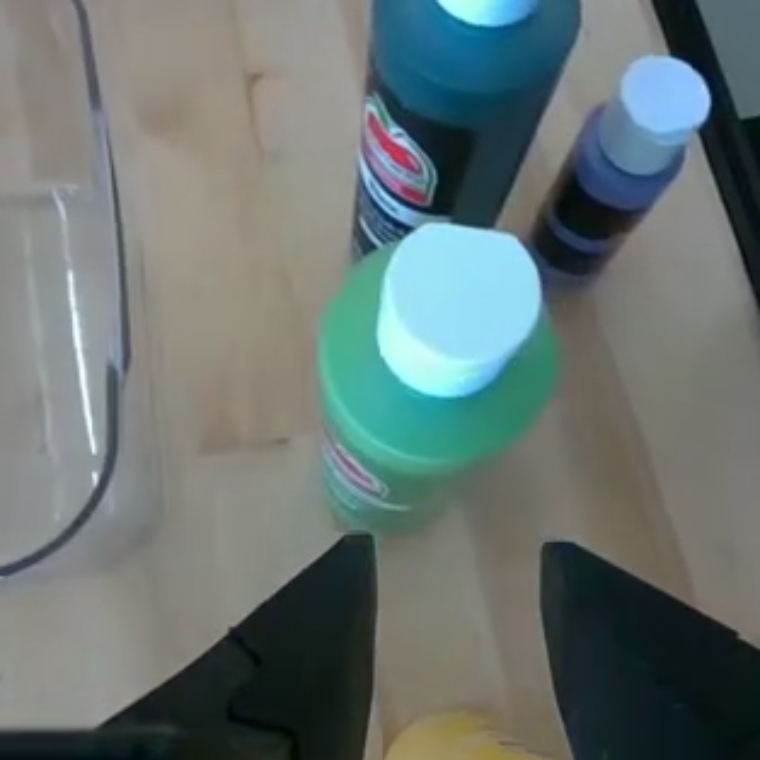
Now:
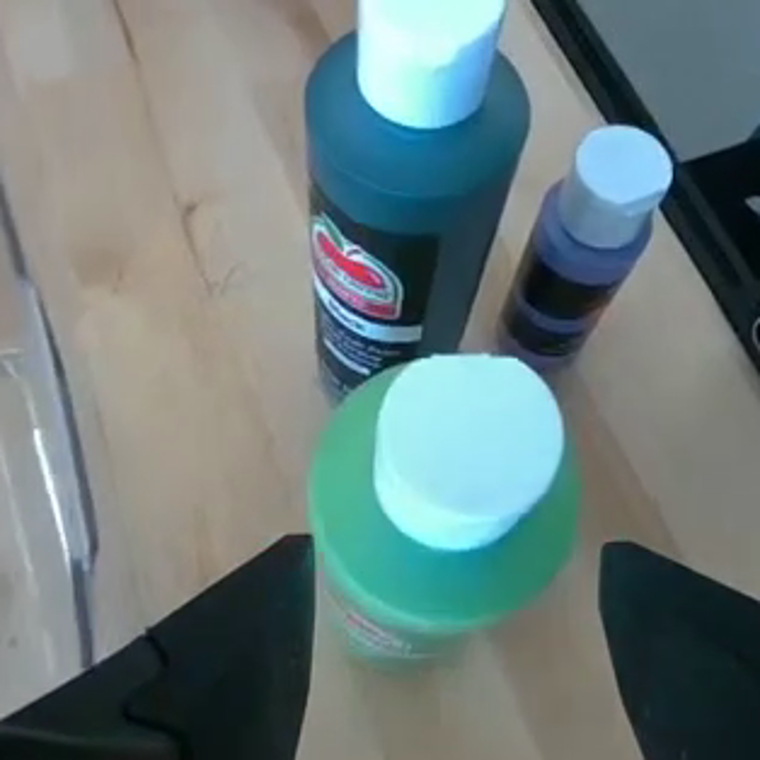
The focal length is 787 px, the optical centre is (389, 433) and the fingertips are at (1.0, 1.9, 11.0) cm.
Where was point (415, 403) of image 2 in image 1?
[421, 259]
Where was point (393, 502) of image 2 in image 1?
[391, 344]
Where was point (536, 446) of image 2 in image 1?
[516, 305]
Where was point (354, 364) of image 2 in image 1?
[382, 243]
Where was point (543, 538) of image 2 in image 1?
[515, 396]
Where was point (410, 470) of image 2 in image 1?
[409, 316]
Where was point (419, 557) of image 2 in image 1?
[408, 401]
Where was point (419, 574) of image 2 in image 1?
[406, 416]
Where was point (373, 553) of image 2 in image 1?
[370, 395]
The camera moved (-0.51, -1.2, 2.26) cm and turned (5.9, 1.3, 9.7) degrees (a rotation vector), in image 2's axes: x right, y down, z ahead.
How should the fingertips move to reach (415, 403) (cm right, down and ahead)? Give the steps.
Same point in image 1: (421, 259)
Lens distortion: small
Without the rotation = (421, 259) rotated by (-5.9, -1.3, -9.7) degrees = (380, 341)
Parallax in y = 341 - 403 = -62 px
Pixels from centre = 341 - 433 = -92 px
Depth = (focal length · move down - pixels from centre · move ahead) / parallax = (787 · (-1.2) - (-92) · 2.26) / (-62) = (-944.4 - (-207.92)) / (-62) = -736.48 / (-62) = 11.9 cm
Right of the camera = (x - centre x) · depth / focal length = (415 - 389) · 11.9 / 787 = 0.4 cm
Down from the camera = (y - centre y) · depth / focal length = (403 - 433) · 11.9 / 787 = -0.5 cm
From the fingertips = (right, down, depth) - fingertips = (0.4, -0.5, 11.9) - (1.0, 1.9, 11.0) = (-0.6, -2.4, 0.9) cm
Between the fingers? no
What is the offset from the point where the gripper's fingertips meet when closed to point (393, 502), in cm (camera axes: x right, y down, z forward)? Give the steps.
Same point in image 1: (391, 344)
Lens distortion: small
Without the rotation = (391, 344) rotated by (-5.9, -1.3, -9.7) degrees = (365, 427)
Parallax in y = 427 - 502 = -75 px
Pixels from centre = 427 - 433 = -6 px
Depth = (focal length · move down - pixels from centre · move ahead) / parallax = (787 · (-1.2) - (-6) · 2.26) / (-75) = (-944.4 - (-13.56)) / (-75) = -930.84 / (-75) = 12.4 cm
Right of the camera = (x - centre x) · depth / focal length = (393 - 389) · 12.4 / 787 = 0.1 cm
Down from the camera = (y - centre y) · depth / focal length = (502 - 433) · 12.4 / 787 = 1.1 cm
From the fingertips = (right, down, depth) - fingertips = (0.1, 1.1, 12.4) - (1.0, 1.9, 11.0) = (-0.9, -0.8, 1.4) cm
Between the fingers? no
